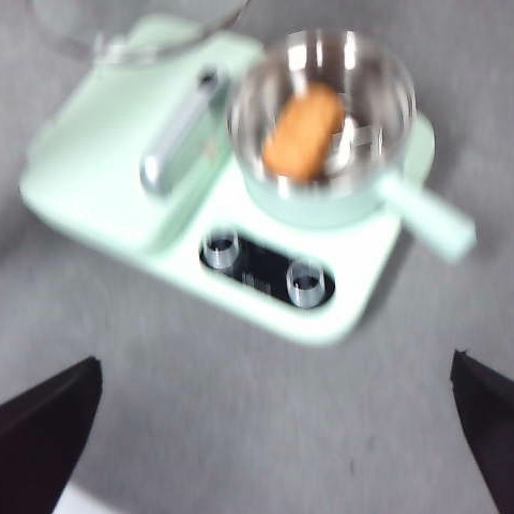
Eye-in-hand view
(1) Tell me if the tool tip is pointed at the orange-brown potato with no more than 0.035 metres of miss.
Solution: Yes
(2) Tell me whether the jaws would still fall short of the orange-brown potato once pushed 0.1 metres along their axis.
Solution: Yes
